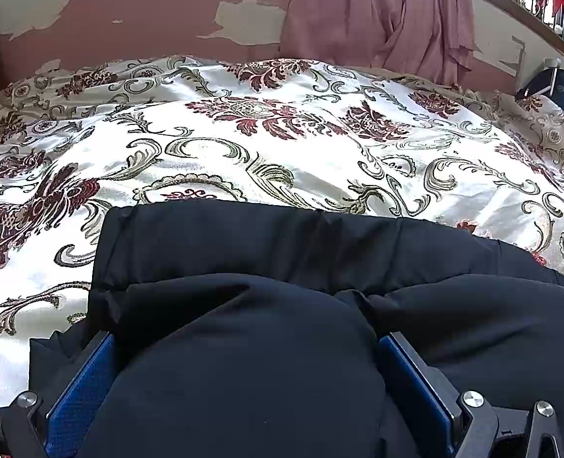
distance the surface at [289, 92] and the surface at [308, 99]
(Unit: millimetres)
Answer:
47 mm
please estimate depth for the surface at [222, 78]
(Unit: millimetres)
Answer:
605 mm
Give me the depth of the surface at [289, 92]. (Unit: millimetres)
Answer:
596 mm
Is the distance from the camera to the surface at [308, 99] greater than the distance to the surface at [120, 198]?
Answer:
Yes
